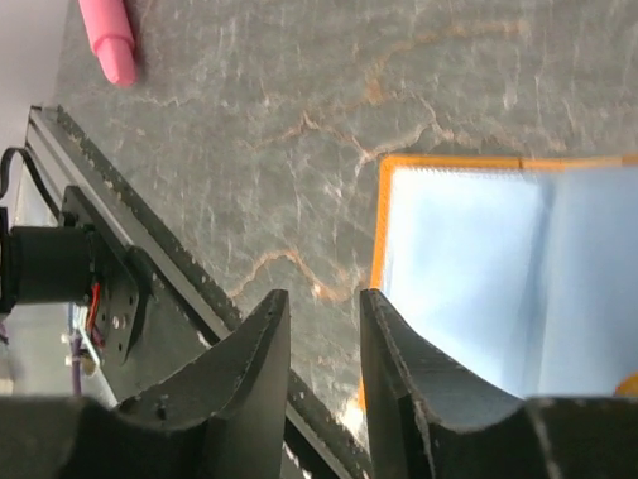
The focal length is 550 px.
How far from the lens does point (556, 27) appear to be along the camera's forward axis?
169 millimetres

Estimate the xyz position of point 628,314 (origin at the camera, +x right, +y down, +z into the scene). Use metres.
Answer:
(0.076, 0.018, 0.131)

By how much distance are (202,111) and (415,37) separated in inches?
6.62

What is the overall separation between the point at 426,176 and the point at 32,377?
1.942ft

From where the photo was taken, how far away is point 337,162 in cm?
24.4

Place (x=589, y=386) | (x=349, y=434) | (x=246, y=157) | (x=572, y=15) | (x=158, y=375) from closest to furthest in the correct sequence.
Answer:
(x=589, y=386), (x=572, y=15), (x=349, y=434), (x=246, y=157), (x=158, y=375)

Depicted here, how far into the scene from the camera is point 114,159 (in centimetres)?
45.2

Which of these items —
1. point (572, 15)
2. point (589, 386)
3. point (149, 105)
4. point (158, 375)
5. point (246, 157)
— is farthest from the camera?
point (149, 105)

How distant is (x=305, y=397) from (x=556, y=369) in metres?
0.14

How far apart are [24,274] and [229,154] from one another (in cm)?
20.0

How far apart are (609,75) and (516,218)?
0.05 m

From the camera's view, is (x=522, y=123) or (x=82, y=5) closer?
(x=522, y=123)

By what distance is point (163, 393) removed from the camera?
79mm

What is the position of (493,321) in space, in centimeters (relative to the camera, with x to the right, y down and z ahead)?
(5.6, 2.6, 17.3)

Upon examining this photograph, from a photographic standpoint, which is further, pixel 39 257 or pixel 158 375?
pixel 39 257

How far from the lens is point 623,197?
5.19 inches

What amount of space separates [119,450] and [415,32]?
203 mm

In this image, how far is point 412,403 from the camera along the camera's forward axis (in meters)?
0.07

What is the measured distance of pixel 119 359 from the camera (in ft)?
1.35

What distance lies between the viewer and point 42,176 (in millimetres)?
607

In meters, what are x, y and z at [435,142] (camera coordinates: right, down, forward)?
(0.044, -0.036, 0.203)

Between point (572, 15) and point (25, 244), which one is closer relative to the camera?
point (572, 15)

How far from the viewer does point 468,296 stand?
0.589ft
